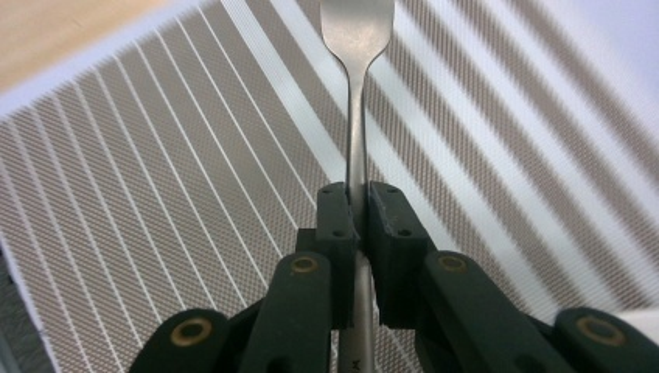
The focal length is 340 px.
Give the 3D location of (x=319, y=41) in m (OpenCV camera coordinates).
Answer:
(-0.005, -0.076, 0.177)

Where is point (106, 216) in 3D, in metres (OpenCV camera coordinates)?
(-0.111, 0.015, 0.167)

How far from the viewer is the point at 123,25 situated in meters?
0.190

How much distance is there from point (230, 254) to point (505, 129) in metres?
0.146

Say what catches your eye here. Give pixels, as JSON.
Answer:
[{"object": "fork", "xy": [356, 117]}]

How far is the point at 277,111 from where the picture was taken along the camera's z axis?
17.1 cm

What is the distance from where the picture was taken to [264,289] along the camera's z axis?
0.158 meters

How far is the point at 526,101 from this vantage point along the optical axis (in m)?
0.166

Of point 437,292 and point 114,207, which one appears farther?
point 114,207

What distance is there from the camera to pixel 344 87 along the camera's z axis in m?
0.172

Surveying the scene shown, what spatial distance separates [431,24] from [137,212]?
177mm

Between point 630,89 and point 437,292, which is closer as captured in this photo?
point 437,292

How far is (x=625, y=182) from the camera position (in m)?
0.157

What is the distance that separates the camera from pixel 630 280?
0.150 m

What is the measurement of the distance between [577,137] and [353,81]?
0.126 meters

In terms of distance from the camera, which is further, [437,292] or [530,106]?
[530,106]

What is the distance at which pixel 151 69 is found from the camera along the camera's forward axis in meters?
0.179

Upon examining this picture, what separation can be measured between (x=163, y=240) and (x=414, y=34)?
16.3cm
